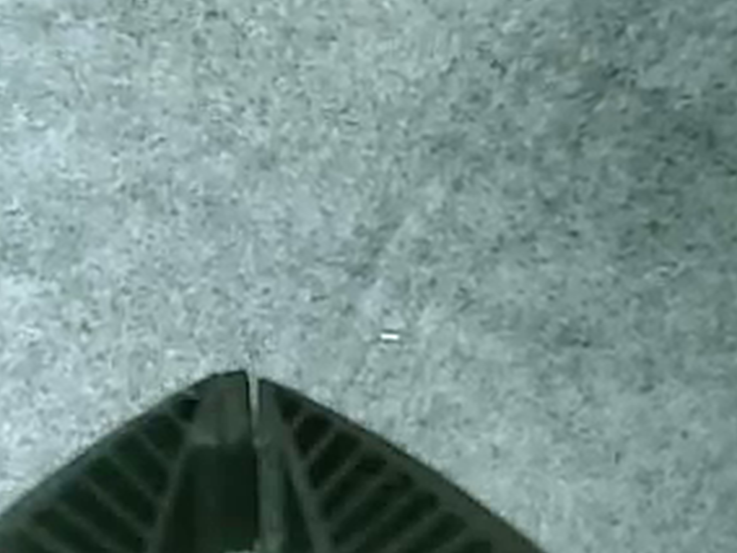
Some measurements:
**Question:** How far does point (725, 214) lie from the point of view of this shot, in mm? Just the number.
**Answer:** 210

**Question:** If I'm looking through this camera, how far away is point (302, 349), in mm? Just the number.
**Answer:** 213

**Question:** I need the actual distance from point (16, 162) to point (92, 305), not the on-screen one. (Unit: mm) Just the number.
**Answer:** 29

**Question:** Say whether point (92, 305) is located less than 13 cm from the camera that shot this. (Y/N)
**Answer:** N.

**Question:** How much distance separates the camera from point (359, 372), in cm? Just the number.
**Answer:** 21.4

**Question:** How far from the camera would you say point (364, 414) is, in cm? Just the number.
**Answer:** 21.5

